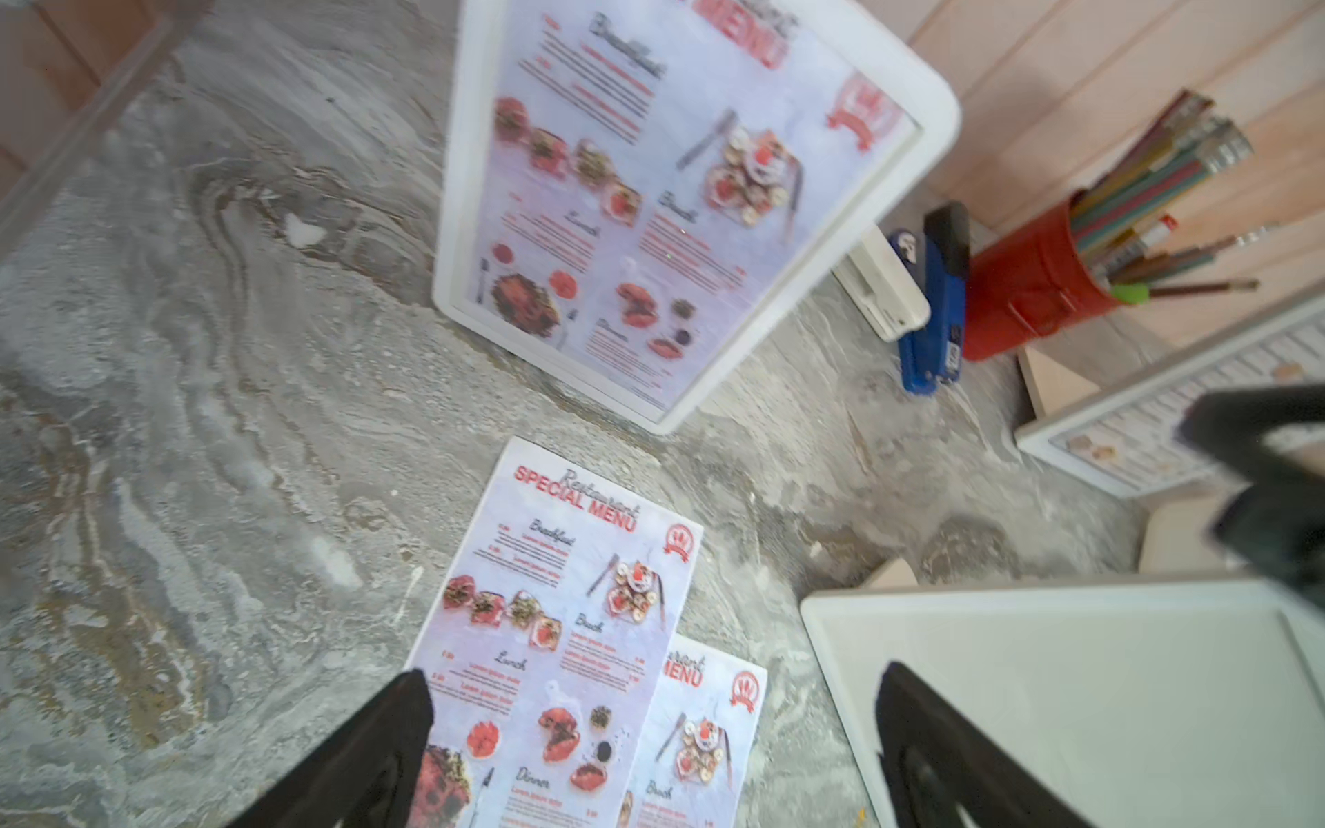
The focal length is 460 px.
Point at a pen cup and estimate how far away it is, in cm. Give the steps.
Pixel: (1032, 291)
Edges: (1004, 238), (1045, 336)
Size in pixels = √((1045 − 1004)² + (336 − 238)²) = 106 px
True size ≈ 8.2 cm
Depth = focal length × true size ÷ size in pixels = 460 × 8.2 ÷ 106 = 35.6 cm
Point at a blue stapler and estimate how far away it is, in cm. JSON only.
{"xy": [931, 346], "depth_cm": 38.6}
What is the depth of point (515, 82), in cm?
17.8
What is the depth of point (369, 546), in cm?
24.6
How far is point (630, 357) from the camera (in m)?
0.268
